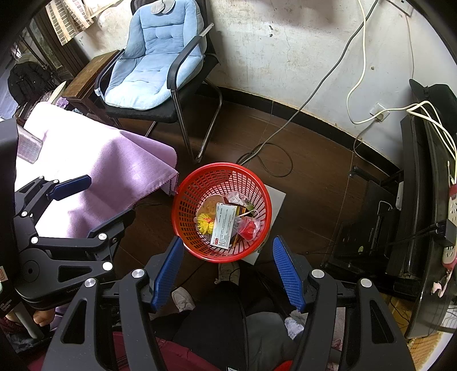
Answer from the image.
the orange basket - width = 20.6 centimeters
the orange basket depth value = 42.9 centimeters
